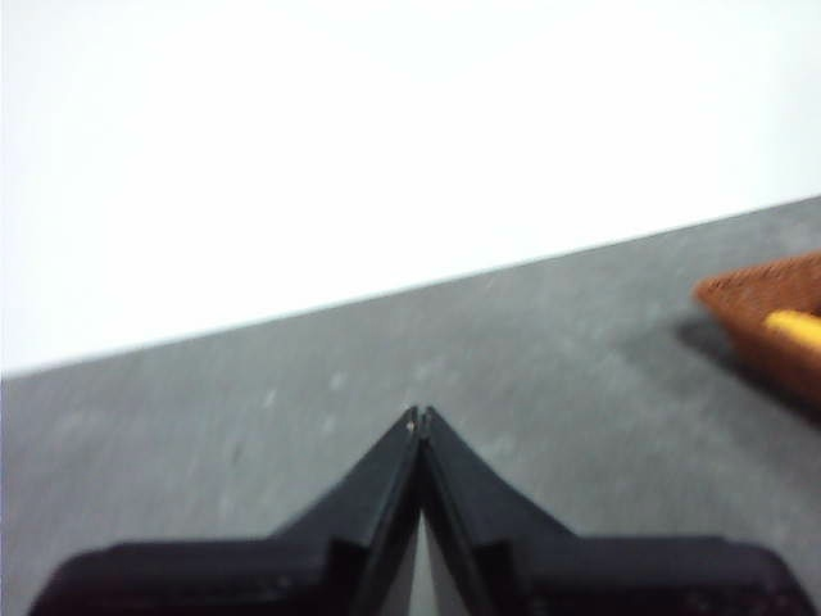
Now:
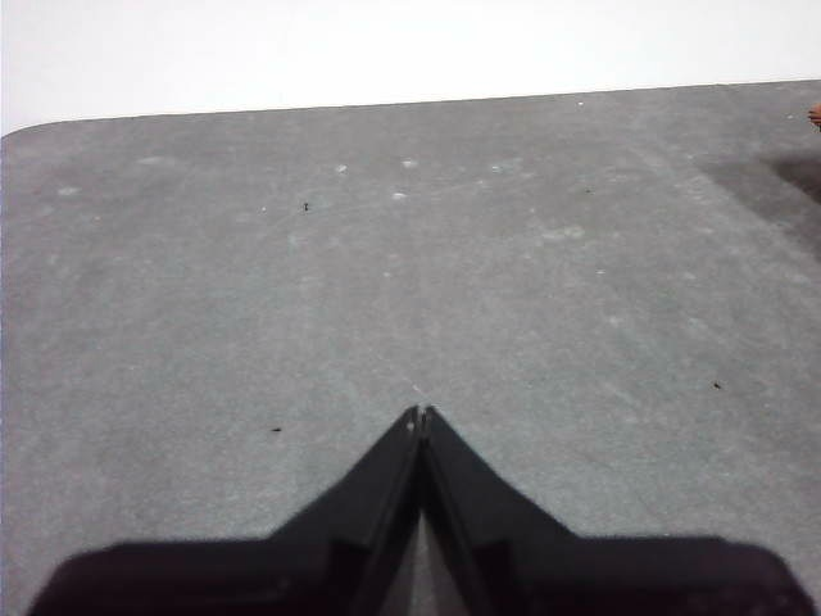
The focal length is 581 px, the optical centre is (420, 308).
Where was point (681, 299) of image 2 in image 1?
hidden
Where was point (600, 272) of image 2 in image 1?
hidden
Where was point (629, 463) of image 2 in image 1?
out of view
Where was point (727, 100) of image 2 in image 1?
[621, 261]
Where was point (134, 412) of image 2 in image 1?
out of view
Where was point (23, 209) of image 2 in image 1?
out of view
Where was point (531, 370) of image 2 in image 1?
out of view
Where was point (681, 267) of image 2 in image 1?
[611, 474]
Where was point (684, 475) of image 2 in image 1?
out of view
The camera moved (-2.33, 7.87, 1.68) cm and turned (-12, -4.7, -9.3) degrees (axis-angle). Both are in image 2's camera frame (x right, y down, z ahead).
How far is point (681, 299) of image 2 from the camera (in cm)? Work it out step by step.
In image 1: hidden, so can't triangulate
Depth ≈ 35.6 cm
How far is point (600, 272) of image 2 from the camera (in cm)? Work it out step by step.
In image 1: hidden, so can't triangulate
Depth ≈ 38.4 cm
